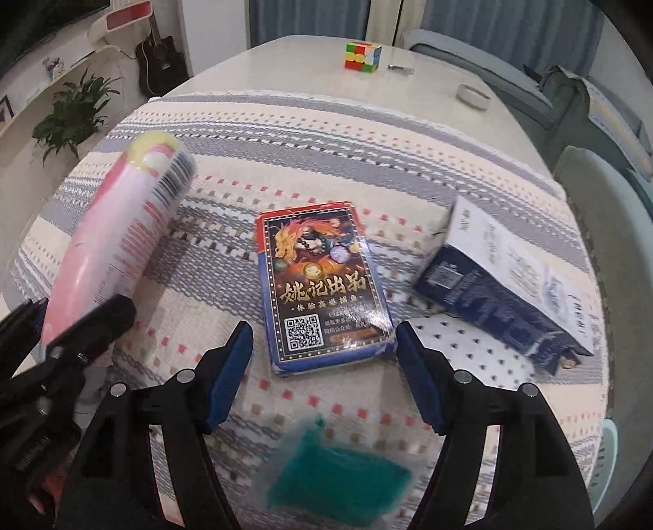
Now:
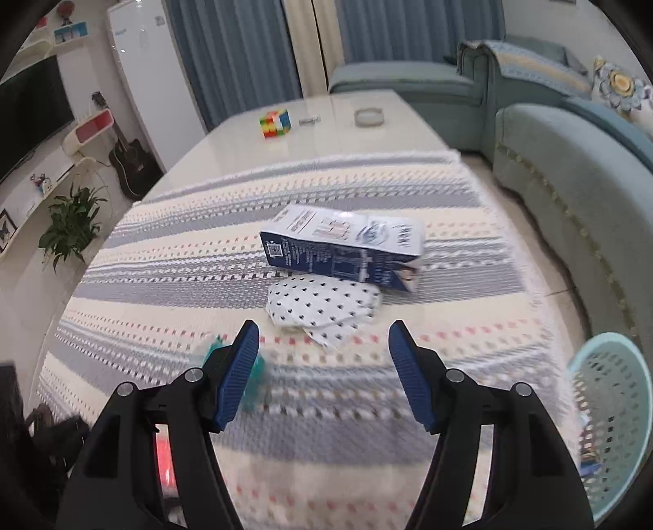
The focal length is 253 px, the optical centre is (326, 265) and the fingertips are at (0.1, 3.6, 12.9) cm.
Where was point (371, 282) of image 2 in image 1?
[532, 358]
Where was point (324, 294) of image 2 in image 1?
[491, 369]
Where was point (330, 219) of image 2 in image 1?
[515, 252]
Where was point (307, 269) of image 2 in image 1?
[473, 319]
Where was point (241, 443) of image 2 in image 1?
out of view
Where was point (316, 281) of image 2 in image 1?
[481, 342]
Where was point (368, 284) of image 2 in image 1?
[528, 359]
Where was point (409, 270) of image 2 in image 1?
[574, 361]
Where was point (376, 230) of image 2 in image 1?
[556, 293]
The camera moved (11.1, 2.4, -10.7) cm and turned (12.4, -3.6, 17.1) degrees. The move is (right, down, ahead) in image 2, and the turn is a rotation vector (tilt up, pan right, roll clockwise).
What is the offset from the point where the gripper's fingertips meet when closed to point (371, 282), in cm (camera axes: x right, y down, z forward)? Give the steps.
In image 1: (532, 358)
Lens distortion: too large to triangulate
Depth ≈ 19.5 cm
Right of the camera = (x - centre x) * depth / focal length = (371 - 326) * 19.5 / 253 = 3.5 cm
Down from the camera = (y - centre y) * depth / focal length = (282 - 265) * 19.5 / 253 = 1.3 cm
Offset = (right, down, depth) - fingertips = (3.5, 1.3, 19.5) - (0.1, 3.6, 12.9) = (3.4, -2.3, 6.6) cm
Would the fingertips close on that exact spot? no
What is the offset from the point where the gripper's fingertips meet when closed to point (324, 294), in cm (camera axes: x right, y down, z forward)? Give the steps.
In image 1: (491, 369)
Lens distortion: too large to triangulate
Depth ≈ 19.5 cm
Right of the camera = (x - centre x) * depth / focal length = (324 - 326) * 19.5 / 253 = -0.2 cm
Down from the camera = (y - centre y) * depth / focal length = (294 - 265) * 19.5 / 253 = 2.2 cm
Offset = (right, down, depth) - fingertips = (-0.2, 2.2, 19.5) - (0.1, 3.6, 12.9) = (-0.3, -1.4, 6.6) cm
Would the fingertips close on that exact spot? no
